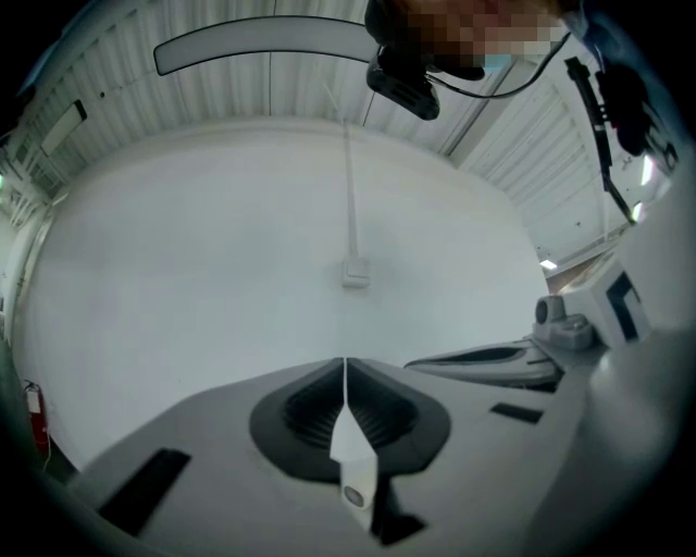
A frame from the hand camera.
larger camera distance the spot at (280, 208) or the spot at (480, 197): the spot at (480, 197)
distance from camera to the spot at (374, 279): 53 centimetres
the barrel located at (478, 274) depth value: barrel not visible
